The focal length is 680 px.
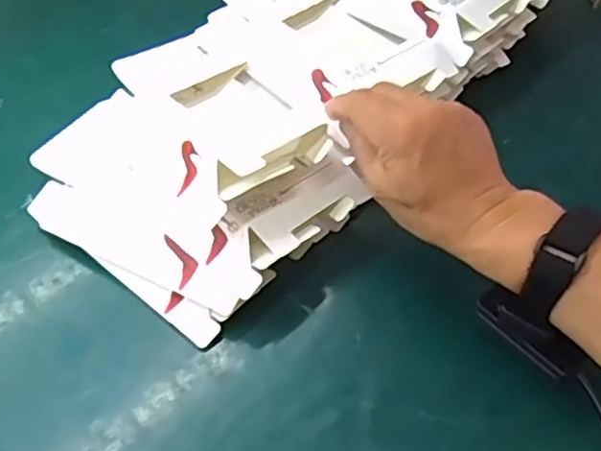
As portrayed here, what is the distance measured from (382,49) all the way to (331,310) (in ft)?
0.767

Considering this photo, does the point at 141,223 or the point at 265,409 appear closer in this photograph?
the point at 265,409

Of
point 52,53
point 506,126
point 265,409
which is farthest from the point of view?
point 52,53

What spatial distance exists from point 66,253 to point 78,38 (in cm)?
25.9

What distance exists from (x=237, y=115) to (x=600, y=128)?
0.987 feet

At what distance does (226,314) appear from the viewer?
455 mm

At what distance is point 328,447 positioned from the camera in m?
0.410

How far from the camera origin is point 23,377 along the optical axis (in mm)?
453

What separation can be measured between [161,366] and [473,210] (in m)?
0.224

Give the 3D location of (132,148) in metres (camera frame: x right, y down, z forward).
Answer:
(-0.131, -0.060, 0.530)

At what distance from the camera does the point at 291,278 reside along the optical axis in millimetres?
488

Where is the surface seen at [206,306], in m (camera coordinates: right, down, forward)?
(-0.063, 0.054, 0.460)

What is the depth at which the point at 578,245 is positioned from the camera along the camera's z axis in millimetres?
369

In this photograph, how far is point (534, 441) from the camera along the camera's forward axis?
39.8 cm

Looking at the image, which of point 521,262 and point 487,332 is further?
point 487,332

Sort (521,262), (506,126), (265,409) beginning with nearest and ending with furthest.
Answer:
(521,262) → (265,409) → (506,126)

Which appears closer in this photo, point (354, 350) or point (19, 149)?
point (354, 350)

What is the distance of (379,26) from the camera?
58.2 centimetres

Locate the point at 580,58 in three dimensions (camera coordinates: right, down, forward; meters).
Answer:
(0.266, -0.159, 0.629)

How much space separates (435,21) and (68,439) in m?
0.423

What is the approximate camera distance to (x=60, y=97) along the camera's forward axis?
2.018 feet

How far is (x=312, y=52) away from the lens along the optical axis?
57.1 centimetres

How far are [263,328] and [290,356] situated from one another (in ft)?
0.096
